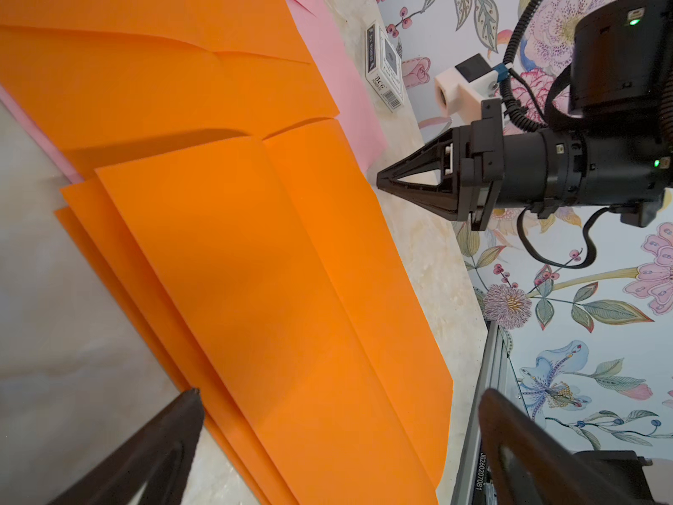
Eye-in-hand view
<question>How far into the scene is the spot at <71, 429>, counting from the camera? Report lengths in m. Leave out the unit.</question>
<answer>0.092</answer>
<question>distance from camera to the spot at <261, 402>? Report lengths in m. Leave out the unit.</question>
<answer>0.141</answer>
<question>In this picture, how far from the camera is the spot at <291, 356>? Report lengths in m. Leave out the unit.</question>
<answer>0.160</answer>
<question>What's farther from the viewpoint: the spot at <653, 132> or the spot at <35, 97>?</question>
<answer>spot at <653, 132></answer>
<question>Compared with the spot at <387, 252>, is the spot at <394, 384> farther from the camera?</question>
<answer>No</answer>
